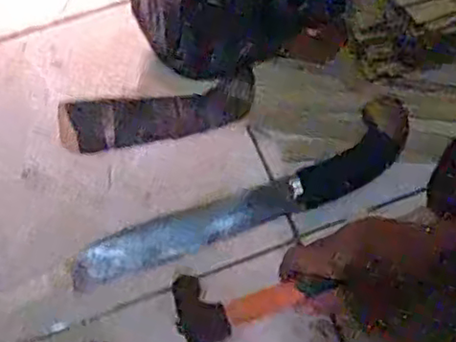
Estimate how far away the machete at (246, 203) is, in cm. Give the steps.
Edges: (77, 290), (409, 120)
Actual size ≈ 34.1 cm
Apparent size = √((409 − 77)² + (290 − 120)²) = 373 px
Focal length ≈ 650 px
Distance from the camera = focal length × actual size ÷ apparent size = 650 × 34.1 ÷ 373 = 59.4 cm
